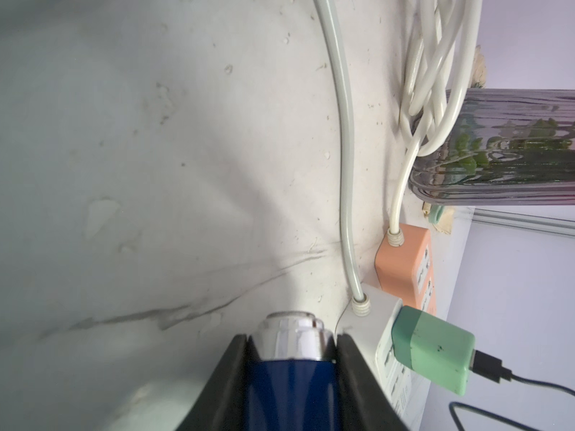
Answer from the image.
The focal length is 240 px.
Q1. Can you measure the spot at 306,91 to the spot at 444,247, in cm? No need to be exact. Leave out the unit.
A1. 42

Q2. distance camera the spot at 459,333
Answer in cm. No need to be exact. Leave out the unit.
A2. 16

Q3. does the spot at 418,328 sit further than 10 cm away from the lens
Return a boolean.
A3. true

